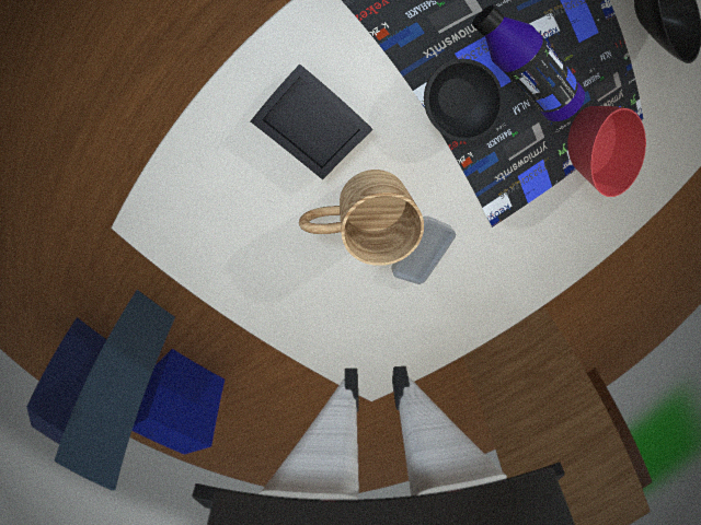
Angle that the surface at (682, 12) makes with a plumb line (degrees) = 28 degrees
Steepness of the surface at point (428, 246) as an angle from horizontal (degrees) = 0 degrees
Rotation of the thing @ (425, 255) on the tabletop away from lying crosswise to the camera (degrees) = 67 degrees
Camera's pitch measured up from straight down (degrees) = 36 degrees
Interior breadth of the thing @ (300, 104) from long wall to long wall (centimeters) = 5.3 centimetres
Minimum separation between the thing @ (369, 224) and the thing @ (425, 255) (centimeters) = 2.1 centimetres
